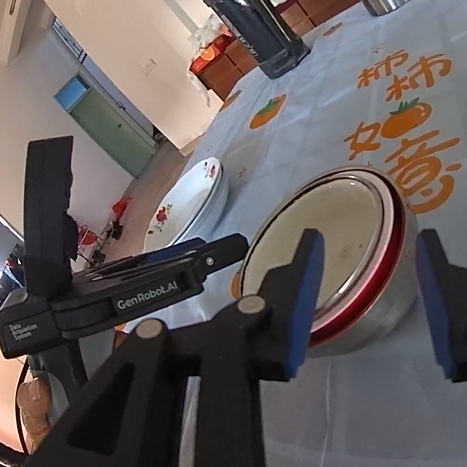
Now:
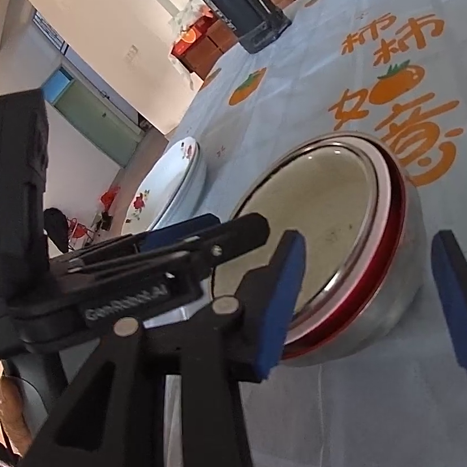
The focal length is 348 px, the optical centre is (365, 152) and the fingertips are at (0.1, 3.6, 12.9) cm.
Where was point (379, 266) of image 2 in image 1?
[381, 278]
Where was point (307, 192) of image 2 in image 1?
[325, 215]
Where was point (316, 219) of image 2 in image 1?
[332, 238]
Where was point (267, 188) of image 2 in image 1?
[290, 211]
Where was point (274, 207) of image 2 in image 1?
[297, 226]
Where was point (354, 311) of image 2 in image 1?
[360, 311]
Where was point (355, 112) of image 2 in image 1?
[368, 144]
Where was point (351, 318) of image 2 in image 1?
[358, 316]
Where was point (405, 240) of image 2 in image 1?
[404, 257]
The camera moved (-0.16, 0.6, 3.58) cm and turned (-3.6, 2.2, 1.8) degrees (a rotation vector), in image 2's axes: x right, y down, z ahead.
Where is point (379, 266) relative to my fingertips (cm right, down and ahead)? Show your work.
Match in image 1: (381, 278)
Lens distortion: too large to triangulate
Depth by eye: about 12.3 cm
Right of the camera: about 0.5 cm
Down from the camera: about 4.2 cm
From the fingertips = (right, down, depth) - fingertips = (0.5, 4.2, 12.3) - (0.1, 3.6, 12.9) = (0.4, 0.6, -0.6) cm
If I closed now, would that point be between the fingertips? yes
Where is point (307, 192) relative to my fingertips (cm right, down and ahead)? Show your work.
Match in image 1: (325, 215)
Lens distortion: small
Corrected for the turn = (325, 215) rotated by (3.6, -2.2, -1.8) degrees = (313, 194)
Parallax in x = 313 - 307 = 6 px, too small to triangulate
Depth by eye: about 19.1 cm
Right of the camera = (x - centre x) * depth / focal length = (307 - 365) * 19.1 / 348 = -3.2 cm
Down from the camera = (y - centre y) * depth / focal length = (192 - 152) * 19.1 / 348 = 2.2 cm
From the fingertips = (right, down, depth) - fingertips = (-3.2, 2.2, 19.1) - (0.1, 3.6, 12.9) = (-3.3, -1.4, 6.2) cm
If I closed now, would that point be between the fingertips? no
